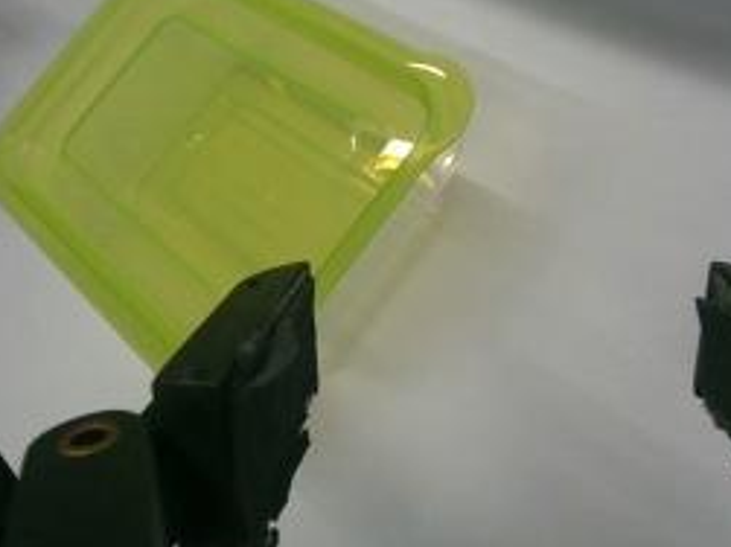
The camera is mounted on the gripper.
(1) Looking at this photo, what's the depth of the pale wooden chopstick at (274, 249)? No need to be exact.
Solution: Not in this picture
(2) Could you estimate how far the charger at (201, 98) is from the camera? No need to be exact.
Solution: Not in view
(3) Estimate how far from the lens the surface at (610, 458) is. No need to be exact.
Solution: 166 millimetres
(4) Locate the container and estimate the distance from the camera (mm).
Solution: (228, 141), 247 millimetres
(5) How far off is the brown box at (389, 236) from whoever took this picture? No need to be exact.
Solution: Not in view
